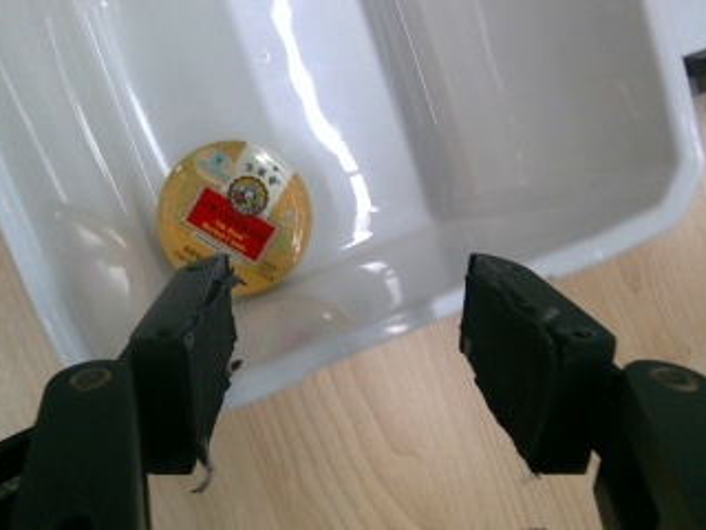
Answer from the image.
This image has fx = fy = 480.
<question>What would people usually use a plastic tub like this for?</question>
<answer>Holding or sorting small items</answer>
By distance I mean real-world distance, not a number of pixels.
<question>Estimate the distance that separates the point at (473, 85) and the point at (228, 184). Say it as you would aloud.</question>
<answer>Fourteen centimetres.</answer>
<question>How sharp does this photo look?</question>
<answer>Slightly soft and a bit grainy</answer>
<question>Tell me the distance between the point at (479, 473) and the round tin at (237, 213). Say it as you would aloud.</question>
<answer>Twenty centimetres.</answer>
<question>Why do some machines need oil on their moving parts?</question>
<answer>Oil reduces friction, so the parts move smoothly and wear down more slowly.</answer>
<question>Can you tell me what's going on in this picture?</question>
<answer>A black two-jawed gripper is poised over a white plastic tray holding a round gold container with a red label, on a light wood-look surface.</answer>
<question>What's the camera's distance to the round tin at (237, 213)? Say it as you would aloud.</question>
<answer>Twenty-one centimetres.</answer>
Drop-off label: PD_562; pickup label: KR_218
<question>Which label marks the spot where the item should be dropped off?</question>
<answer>PD_562</answer>
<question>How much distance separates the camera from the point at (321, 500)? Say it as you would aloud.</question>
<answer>Twenty-six centimetres.</answer>
